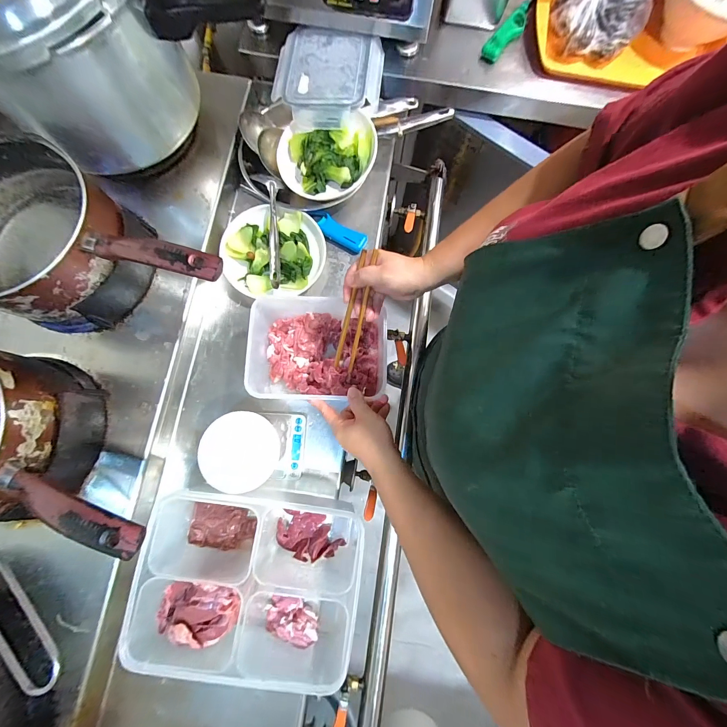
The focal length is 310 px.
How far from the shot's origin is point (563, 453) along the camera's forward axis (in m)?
0.15

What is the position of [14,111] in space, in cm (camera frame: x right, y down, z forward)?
(-46.6, -33.5, 40.9)

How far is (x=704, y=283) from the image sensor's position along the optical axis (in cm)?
15.8

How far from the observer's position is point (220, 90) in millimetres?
557

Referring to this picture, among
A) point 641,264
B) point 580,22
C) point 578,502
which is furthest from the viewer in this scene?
point 580,22

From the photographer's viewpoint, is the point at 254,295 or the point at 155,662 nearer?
the point at 155,662

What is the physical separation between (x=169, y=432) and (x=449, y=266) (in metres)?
0.51

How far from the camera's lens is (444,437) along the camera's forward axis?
8.54 inches

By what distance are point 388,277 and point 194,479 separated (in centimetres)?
43.7

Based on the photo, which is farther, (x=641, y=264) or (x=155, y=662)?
(x=155, y=662)

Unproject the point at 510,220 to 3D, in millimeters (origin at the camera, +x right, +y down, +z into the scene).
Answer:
(120, -117, 251)

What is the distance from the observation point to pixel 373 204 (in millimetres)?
630

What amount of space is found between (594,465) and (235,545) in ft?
1.68

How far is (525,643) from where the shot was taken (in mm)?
224

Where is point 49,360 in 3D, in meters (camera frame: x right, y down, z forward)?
(-0.483, -0.004, 0.471)

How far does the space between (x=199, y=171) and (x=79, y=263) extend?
0.32 m

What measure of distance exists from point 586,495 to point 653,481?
1.15 inches

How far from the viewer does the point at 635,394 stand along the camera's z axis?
0.446 ft

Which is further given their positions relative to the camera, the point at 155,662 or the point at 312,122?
the point at 312,122

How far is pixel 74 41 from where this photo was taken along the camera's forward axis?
0.35 m

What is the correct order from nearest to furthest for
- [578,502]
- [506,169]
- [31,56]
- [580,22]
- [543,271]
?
[578,502]
[543,271]
[31,56]
[580,22]
[506,169]

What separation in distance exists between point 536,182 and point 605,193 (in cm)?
16.3

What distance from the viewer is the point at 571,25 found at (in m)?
0.57
